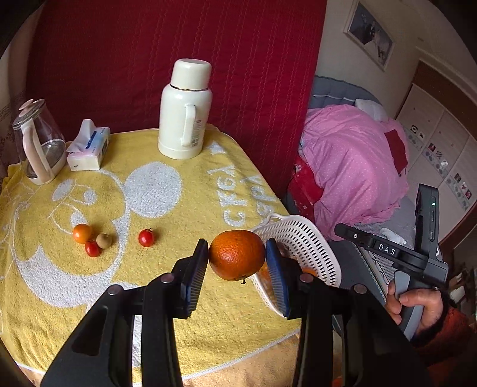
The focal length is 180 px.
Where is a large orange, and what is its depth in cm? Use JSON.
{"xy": [236, 255], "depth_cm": 11.0}
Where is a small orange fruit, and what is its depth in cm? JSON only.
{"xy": [82, 233], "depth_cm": 23.0}
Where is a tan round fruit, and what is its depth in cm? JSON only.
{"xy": [104, 240], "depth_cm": 24.8}
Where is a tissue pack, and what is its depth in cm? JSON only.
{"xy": [87, 147], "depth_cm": 32.4}
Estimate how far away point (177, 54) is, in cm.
64.6
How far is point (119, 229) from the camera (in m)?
0.290
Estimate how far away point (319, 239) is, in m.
0.322
